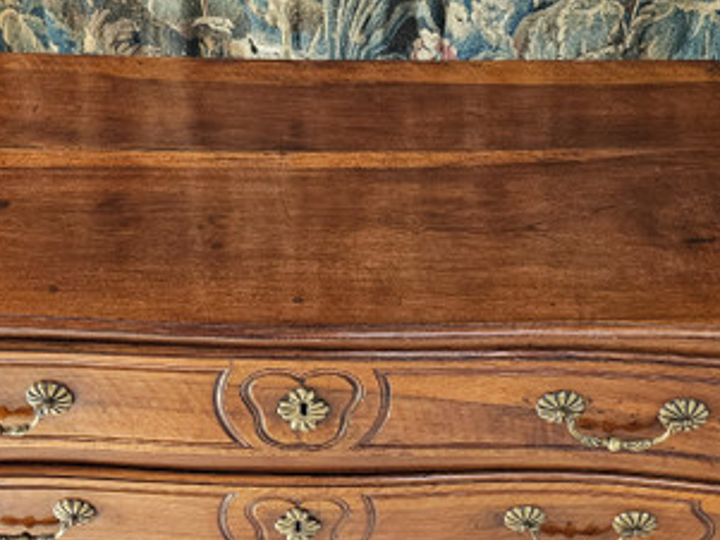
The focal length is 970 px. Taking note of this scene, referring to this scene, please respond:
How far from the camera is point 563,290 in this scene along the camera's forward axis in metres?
1.10

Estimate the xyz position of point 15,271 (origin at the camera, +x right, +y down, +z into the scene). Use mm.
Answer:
(-396, 2, 1084)

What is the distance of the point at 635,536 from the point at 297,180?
2.13ft

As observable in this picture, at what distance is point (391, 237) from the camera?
1160mm

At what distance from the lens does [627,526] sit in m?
1.32

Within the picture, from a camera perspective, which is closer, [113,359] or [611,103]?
[113,359]

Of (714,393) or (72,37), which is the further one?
(72,37)

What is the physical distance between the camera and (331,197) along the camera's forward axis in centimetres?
121

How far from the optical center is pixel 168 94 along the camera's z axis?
4.48ft

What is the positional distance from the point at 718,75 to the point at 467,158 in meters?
0.45

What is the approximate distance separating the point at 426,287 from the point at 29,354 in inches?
18.0

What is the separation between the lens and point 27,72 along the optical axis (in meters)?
1.39

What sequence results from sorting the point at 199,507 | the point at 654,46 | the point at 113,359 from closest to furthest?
1. the point at 113,359
2. the point at 199,507
3. the point at 654,46

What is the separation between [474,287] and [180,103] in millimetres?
524

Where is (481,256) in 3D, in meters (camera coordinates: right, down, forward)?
(0.14, -0.02, 1.14)

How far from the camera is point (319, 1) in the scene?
1.64 metres

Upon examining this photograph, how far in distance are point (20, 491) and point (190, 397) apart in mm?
317

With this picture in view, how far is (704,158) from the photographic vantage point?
1.30 m

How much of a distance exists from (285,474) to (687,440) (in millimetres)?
490

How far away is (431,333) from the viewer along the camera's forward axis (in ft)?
3.47

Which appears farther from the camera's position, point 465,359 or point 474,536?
point 474,536

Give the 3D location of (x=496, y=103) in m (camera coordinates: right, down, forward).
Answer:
(0.19, -0.24, 1.37)

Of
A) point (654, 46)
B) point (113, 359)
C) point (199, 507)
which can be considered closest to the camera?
point (113, 359)
